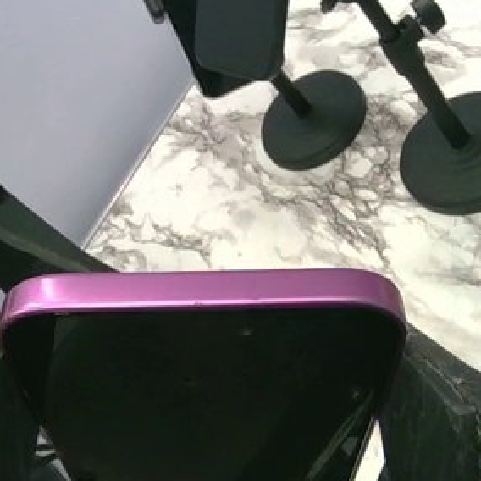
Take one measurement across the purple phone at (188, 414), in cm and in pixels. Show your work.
Real span ≈ 6.8 cm
Edges: (36, 418), (380, 410)
Span in the image = sqrt((380 - 36)^2 + (418 - 410)^2) = 344 px
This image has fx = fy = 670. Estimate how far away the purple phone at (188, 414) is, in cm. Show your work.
Distance = focal length * real span / span in the image = 670 * 6.8 / 344 = 13.2 cm
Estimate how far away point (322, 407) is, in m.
0.130
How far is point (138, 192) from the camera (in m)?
0.783
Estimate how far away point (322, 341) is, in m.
0.114
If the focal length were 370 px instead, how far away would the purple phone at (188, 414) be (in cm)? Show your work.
Distance = focal length * real span / span in the image = 370 * 6.8 / 344 = 7.3 cm
